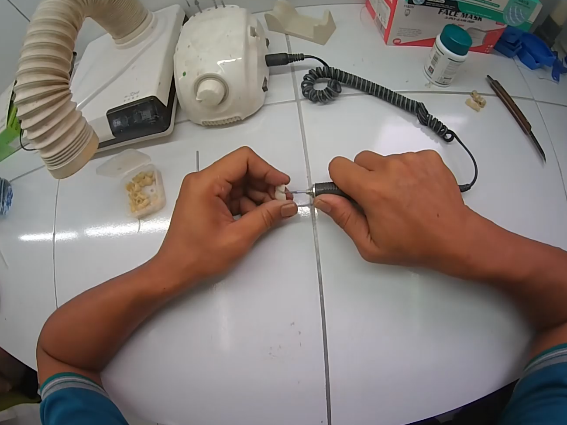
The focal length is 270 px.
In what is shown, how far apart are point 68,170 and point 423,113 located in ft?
1.220

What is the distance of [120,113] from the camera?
0.254m

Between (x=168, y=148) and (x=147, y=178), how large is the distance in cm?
4.5

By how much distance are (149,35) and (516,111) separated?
52.0 cm

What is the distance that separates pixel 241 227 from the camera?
0.737 feet

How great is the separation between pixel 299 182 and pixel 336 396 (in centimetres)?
23.8

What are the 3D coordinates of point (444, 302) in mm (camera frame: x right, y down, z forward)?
(172, 97, 236)

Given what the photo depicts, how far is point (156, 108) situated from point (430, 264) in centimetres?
31.2

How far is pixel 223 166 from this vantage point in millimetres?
216

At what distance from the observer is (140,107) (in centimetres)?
25.0

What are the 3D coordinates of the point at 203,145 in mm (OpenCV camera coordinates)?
(-95, -79, 301)

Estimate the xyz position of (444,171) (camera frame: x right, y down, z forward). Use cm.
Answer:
(14.2, -3.5, 20.4)

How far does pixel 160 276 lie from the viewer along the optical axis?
0.705 feet

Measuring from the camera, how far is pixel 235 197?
0.262 metres

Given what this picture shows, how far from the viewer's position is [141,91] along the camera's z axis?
0.251 meters

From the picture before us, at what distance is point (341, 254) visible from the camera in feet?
0.864

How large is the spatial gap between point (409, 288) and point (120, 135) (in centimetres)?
36.9

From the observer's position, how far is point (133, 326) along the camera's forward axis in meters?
0.246
